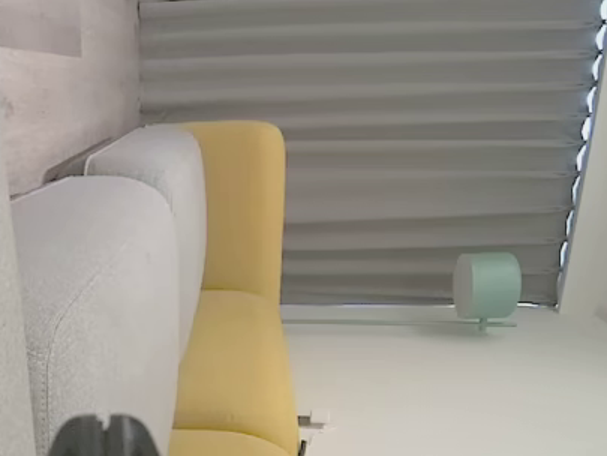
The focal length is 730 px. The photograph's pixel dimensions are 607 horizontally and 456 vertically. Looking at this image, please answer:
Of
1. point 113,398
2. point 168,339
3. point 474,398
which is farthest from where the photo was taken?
point 474,398

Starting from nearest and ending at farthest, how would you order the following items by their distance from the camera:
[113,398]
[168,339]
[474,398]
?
[113,398], [168,339], [474,398]

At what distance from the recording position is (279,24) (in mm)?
3517

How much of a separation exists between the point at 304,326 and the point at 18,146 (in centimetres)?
208.8

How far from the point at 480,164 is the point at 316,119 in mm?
758

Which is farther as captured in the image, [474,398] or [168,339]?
[474,398]

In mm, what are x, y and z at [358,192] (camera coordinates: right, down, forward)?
(238, -151, 3694)

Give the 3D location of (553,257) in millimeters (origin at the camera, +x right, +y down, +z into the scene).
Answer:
(1129, 162, 3864)

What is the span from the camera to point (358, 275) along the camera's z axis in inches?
148.70

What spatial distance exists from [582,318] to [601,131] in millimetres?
818

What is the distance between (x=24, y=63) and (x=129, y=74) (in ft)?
5.207

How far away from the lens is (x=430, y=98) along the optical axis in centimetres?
364.4

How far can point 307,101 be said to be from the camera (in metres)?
3.592

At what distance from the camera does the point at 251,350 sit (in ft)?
7.265

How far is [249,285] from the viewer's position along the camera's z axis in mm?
2832

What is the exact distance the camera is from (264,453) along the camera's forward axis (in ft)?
5.383

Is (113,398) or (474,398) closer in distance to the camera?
(113,398)

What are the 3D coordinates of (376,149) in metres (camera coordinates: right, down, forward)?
(0.307, -0.340, 3.663)

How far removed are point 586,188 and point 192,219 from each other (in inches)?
87.25

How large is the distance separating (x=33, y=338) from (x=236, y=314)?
1979mm

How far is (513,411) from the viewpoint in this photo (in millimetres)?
2662

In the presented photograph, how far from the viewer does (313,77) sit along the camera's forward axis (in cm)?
357.5
